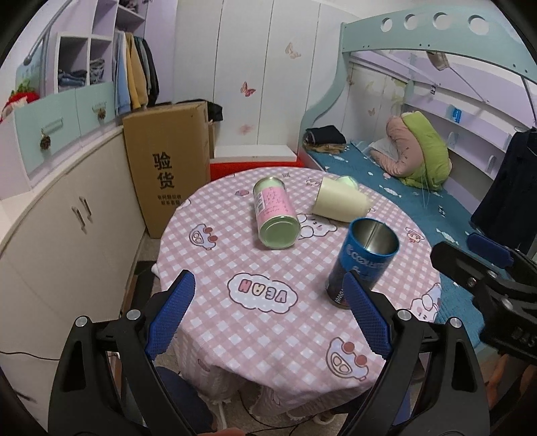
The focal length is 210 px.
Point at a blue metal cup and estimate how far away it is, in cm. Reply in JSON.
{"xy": [362, 260], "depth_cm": 19.7}
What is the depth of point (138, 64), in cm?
79.4
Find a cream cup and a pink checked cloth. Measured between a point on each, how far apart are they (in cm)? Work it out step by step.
Cream cup: at (339, 200), depth ≈ 36.9 cm
Pink checked cloth: at (269, 321), depth ≈ 23.2 cm
Offset across the image ≈ 20.8 cm
Depth offset = 36.9 − 23.2 = 13.7 cm
Total distance = √(offset across the image² + depth offset²) = √(20.8² + 13.7²) = 24.9 cm
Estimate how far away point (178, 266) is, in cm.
28.8
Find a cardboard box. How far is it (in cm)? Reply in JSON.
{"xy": [167, 164], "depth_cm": 98.5}
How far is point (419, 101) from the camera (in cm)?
142.4
